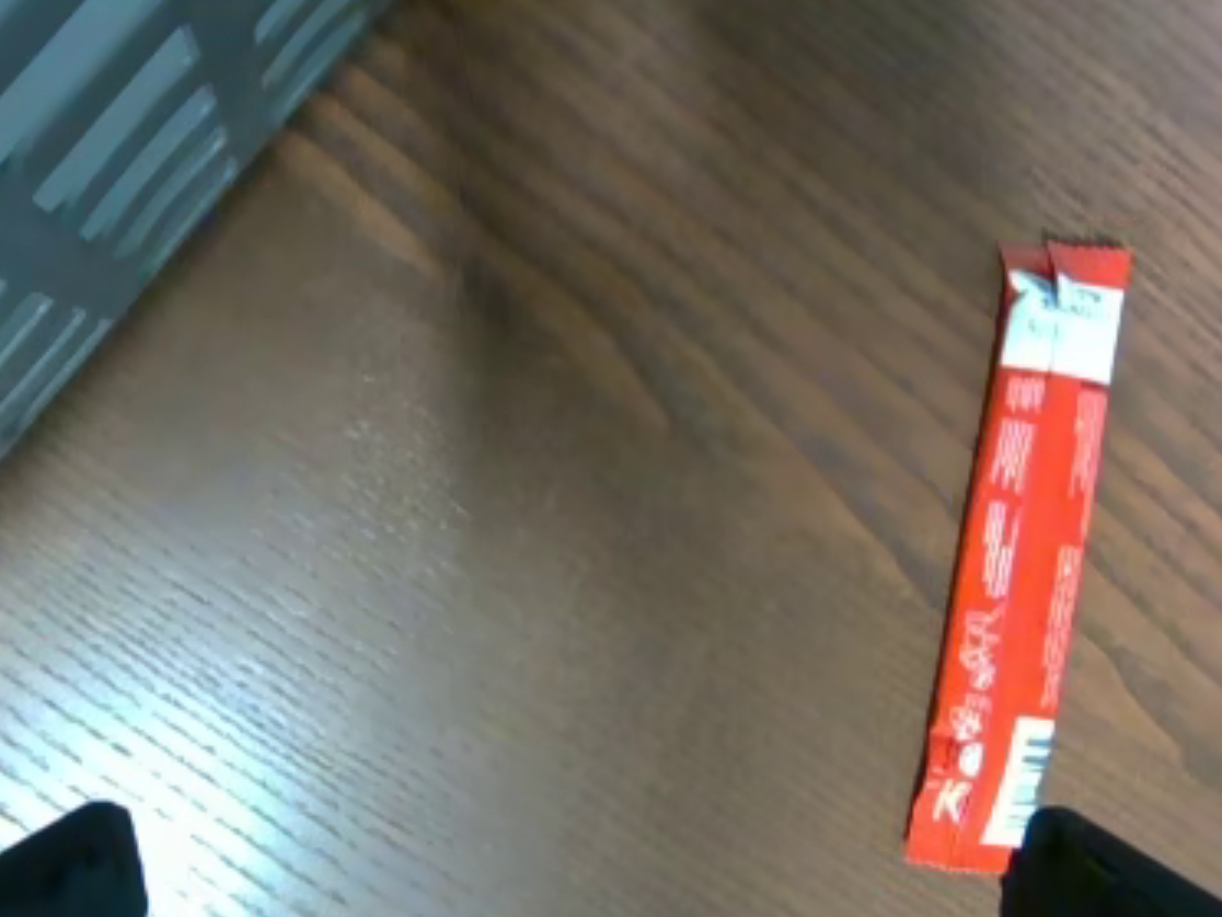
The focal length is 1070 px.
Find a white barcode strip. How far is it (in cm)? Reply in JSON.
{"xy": [1036, 731], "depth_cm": 25.9}
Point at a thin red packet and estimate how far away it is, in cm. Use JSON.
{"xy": [1065, 277], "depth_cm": 26.3}
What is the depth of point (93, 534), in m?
0.238
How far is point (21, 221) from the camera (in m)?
0.128
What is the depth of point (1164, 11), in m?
0.273
